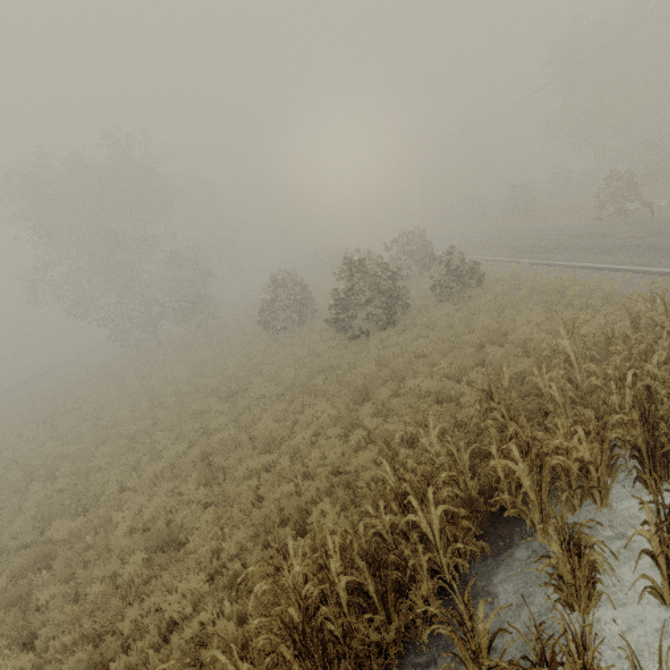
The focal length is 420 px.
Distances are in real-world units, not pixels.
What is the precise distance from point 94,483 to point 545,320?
14.5m

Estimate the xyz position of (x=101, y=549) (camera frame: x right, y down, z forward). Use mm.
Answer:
(-4944, 4547, 9856)

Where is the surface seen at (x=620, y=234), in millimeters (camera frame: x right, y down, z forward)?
(14086, -4953, 19381)

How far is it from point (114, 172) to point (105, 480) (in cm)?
2653

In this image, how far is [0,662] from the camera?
7.32 m

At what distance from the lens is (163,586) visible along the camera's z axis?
7.53 meters

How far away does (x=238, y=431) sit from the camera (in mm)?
14117

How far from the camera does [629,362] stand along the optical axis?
674cm

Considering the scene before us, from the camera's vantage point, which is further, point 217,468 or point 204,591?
point 217,468

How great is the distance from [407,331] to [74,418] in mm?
17526

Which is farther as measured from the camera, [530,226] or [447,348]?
[530,226]

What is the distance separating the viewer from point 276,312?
86.1 feet

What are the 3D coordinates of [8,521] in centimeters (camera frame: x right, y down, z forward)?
(-933, 532, 1347)

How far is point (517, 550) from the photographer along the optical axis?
621 cm

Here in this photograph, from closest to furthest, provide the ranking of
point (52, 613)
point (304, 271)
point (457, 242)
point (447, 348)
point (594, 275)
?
point (52, 613) < point (447, 348) < point (594, 275) < point (457, 242) < point (304, 271)

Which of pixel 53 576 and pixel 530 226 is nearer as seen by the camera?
pixel 53 576

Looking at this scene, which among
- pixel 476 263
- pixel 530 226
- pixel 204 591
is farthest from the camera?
pixel 530 226

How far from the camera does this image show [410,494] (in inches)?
245

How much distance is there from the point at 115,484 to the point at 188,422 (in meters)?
3.11

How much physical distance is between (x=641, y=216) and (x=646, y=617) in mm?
25328

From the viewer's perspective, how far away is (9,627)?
825 centimetres

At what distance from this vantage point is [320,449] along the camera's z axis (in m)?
10.6
